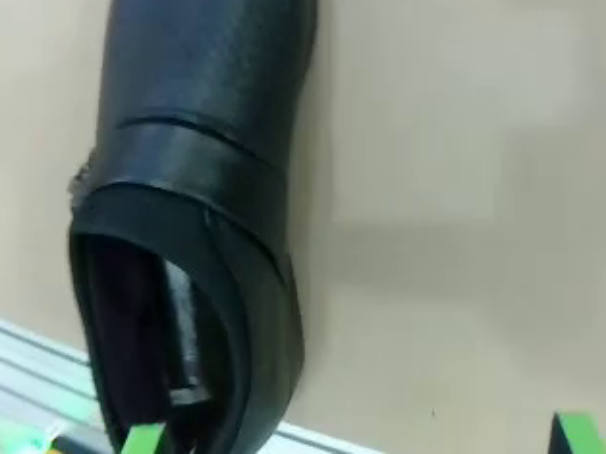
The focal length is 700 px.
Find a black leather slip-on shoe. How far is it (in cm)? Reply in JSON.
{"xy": [178, 232], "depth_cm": 20.7}
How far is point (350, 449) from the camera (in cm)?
49.2
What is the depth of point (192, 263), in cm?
20.7
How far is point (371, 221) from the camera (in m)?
0.292
